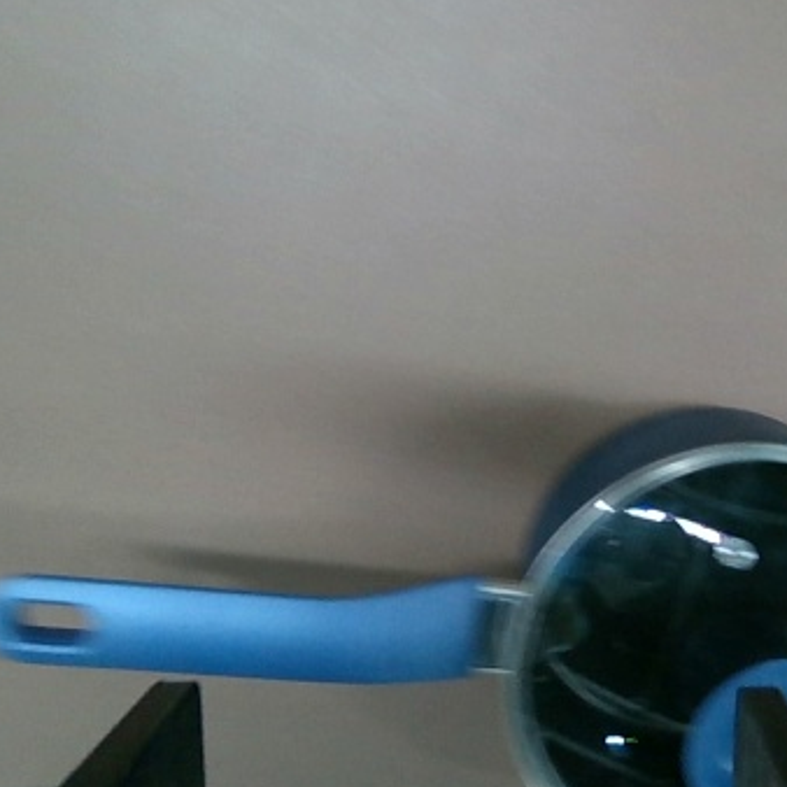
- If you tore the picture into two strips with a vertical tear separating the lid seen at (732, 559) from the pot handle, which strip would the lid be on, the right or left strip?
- Right
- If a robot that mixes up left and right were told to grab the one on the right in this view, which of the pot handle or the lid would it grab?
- The pot handle
